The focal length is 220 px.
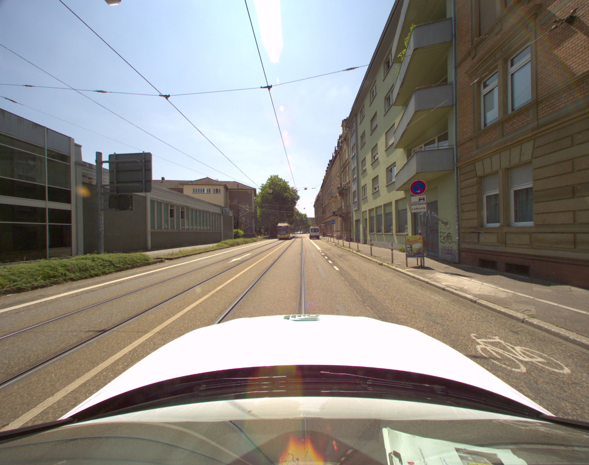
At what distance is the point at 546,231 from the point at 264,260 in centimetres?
1078

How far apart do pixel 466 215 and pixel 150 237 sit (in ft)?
73.6

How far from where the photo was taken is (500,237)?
24.3 ft

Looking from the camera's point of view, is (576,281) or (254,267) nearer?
(576,281)

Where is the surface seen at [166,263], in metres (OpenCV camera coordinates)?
(-7.29, 1.77, 12.13)

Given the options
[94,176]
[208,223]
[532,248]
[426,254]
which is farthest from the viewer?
[208,223]

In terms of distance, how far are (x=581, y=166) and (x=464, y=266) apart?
4.39 meters

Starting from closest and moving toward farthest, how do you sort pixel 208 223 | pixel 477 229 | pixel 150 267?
1. pixel 477 229
2. pixel 150 267
3. pixel 208 223

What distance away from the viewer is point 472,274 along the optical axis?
7.20 meters

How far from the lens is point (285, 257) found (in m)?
13.7

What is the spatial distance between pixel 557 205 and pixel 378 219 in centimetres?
1397

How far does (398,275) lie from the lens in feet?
25.5

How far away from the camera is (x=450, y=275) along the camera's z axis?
7.24 metres

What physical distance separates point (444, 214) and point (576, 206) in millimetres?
4949

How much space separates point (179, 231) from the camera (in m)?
24.0

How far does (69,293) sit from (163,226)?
55.9 feet

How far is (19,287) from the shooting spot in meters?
6.30

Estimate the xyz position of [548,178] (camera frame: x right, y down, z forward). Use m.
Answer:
(6.73, -1.40, 5.93)

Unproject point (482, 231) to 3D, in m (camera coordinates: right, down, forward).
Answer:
(6.80, 0.03, 8.15)

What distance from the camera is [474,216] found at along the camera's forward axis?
8.49 m

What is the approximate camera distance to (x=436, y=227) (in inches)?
443

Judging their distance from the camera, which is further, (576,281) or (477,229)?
(477,229)
